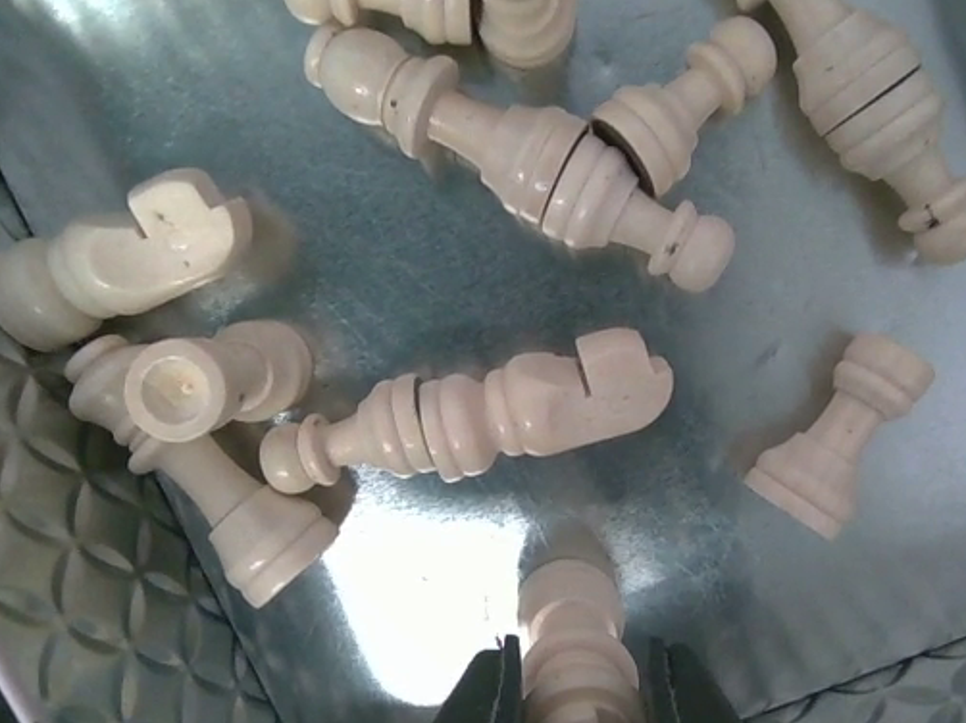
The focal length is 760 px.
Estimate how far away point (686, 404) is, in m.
0.128
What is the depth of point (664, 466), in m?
0.129
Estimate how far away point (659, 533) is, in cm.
13.1
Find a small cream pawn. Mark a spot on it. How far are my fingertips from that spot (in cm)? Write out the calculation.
Where the fingertips would meet: pixel (581, 687), depth ≈ 9.6 cm
Small cream pawn: pixel (805, 475), depth ≈ 11.5 cm
Ahead = object depth − fingertip depth = 11.5 − 9.6 = 1.9 cm
Right of the fingertips ≈ 3.5 cm
Down from the fingertips ≈ -2.6 cm
Total distance = √(ahead² + right² + down²) = √(1.9² + 3.5² + (-2.6)²) = 4.8 cm
